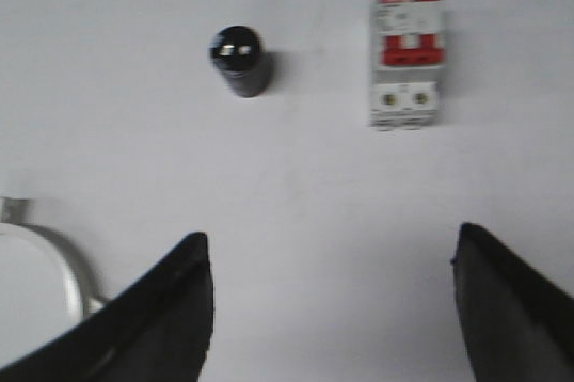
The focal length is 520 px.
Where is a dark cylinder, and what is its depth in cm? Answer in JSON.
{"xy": [239, 57], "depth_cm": 29.5}
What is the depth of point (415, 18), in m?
0.278
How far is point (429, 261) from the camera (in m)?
0.313
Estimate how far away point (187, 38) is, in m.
0.349
